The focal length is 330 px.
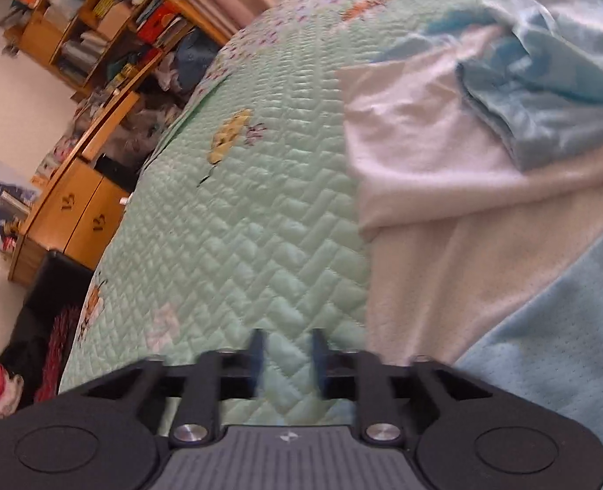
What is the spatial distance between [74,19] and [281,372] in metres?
2.31

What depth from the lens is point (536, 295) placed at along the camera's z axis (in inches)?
3.63

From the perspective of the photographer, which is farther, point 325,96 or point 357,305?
point 325,96

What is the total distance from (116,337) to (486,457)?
1.193 ft

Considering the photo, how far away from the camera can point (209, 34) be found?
5.220ft

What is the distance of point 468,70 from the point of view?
15.7 centimetres

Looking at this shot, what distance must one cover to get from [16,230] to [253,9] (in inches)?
69.71

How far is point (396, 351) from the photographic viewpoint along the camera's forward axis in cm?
11.9

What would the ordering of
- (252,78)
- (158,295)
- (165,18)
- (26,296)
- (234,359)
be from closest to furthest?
(234,359) < (158,295) < (252,78) < (26,296) < (165,18)

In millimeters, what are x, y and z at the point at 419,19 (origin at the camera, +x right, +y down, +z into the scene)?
(128, -242, 273)

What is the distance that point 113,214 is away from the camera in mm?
1138

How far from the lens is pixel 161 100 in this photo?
71.05 inches

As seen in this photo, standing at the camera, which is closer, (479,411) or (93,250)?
(479,411)

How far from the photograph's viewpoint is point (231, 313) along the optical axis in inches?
8.22

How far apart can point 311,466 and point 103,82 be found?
93.40 inches

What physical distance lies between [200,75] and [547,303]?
2.04 metres

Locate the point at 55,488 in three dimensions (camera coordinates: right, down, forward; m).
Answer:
(-0.043, 0.042, 0.033)

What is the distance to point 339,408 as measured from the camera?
5.06 inches

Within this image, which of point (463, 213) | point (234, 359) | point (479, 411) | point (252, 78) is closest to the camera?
point (479, 411)

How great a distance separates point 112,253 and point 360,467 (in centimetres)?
51.4

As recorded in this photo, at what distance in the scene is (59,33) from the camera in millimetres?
1324

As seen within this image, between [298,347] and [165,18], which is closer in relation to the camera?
[298,347]

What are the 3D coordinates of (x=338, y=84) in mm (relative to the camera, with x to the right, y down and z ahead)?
(37, -155, 291)
